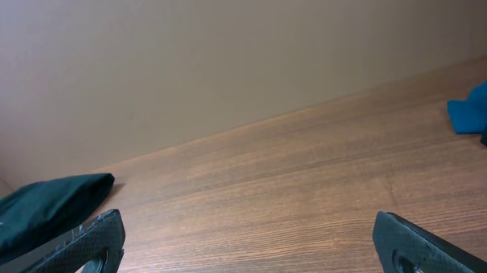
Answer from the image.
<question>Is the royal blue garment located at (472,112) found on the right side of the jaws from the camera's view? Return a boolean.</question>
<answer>True</answer>
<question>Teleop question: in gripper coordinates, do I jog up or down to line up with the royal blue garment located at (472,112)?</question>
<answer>down</answer>
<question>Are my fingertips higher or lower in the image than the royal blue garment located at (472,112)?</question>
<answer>Lower</answer>
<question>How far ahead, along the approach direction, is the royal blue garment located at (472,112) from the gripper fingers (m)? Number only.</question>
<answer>0.280</answer>
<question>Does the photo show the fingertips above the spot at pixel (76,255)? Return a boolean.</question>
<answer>True</answer>
